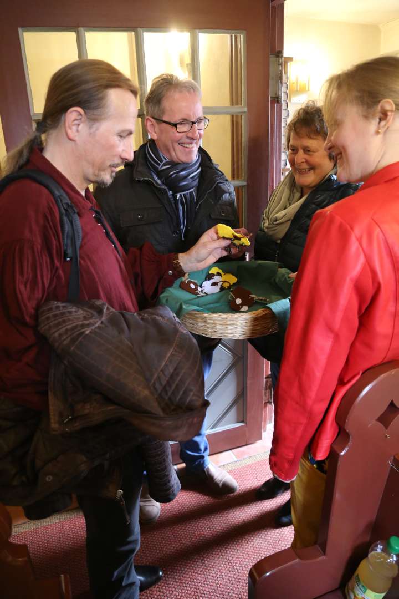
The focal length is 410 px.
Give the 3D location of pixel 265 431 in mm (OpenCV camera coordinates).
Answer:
(363, 732, 2244)

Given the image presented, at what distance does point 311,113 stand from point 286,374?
3.42ft

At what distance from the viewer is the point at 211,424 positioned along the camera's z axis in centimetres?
206

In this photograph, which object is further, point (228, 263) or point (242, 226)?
point (242, 226)

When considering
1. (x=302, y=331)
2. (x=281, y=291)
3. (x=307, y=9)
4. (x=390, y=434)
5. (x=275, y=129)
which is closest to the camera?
(x=390, y=434)

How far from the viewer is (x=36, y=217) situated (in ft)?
2.63

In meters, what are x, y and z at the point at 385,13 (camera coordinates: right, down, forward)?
(2.04, -3.15, 4.46)

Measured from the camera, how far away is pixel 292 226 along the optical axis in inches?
58.1

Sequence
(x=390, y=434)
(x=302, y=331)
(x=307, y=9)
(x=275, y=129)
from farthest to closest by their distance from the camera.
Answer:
1. (x=307, y=9)
2. (x=275, y=129)
3. (x=302, y=331)
4. (x=390, y=434)

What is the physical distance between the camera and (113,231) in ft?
4.91

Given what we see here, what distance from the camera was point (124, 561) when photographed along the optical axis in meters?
1.10

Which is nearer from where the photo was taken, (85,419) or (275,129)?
(85,419)

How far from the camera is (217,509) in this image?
175 centimetres

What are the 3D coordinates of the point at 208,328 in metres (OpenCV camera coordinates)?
(0.02, 0.08, 1.10)

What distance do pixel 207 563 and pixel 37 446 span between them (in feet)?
3.43

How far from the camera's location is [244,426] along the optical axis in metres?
2.12

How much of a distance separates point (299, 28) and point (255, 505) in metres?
5.03

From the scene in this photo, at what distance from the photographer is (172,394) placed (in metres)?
0.77

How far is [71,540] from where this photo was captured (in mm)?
1635

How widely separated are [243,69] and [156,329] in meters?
1.35

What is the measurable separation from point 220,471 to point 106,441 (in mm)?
1204

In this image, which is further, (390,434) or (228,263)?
(228,263)

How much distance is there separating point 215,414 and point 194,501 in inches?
16.3
